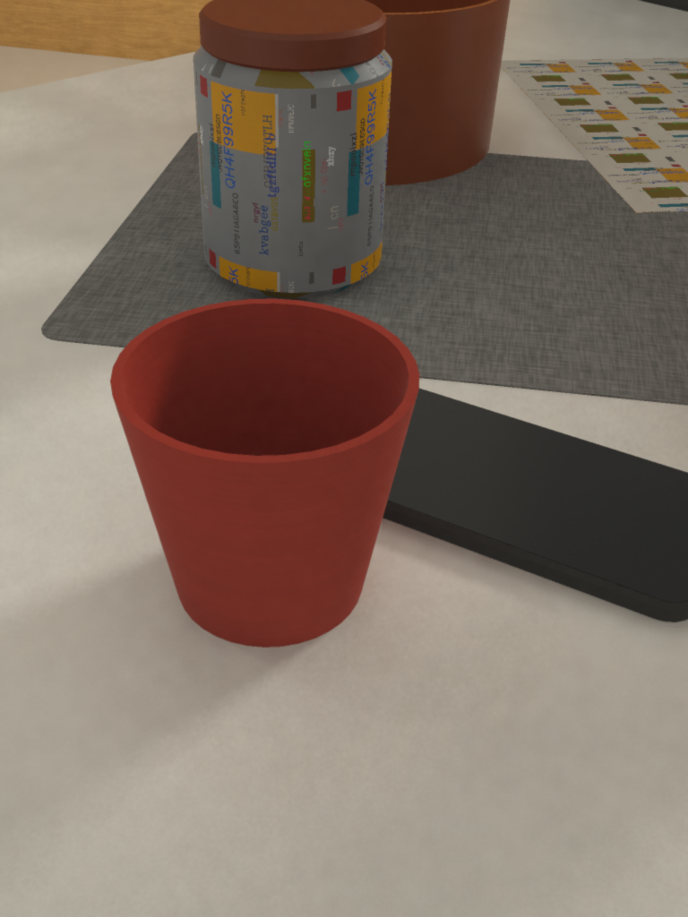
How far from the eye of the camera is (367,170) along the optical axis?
462 mm

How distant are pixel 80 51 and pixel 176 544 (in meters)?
3.71

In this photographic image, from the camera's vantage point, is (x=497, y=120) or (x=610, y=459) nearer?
(x=610, y=459)

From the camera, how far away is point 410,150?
594 millimetres

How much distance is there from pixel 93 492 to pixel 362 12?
242mm

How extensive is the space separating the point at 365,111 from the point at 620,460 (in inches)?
7.39

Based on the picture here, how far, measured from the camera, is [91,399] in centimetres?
41.6

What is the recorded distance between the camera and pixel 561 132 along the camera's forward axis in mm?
688

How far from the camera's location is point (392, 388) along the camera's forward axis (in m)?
0.30

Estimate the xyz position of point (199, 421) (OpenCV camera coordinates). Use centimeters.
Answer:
(-4.6, -1.2, 32.8)

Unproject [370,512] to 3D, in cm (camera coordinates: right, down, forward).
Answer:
(0.7, 1.5, 28.9)

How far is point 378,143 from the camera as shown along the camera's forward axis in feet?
1.51

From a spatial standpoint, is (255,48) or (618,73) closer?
(255,48)

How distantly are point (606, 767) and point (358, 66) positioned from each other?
30.1 cm

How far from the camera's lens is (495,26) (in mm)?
587

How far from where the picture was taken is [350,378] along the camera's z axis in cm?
32.2

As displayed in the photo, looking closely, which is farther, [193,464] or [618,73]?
[618,73]
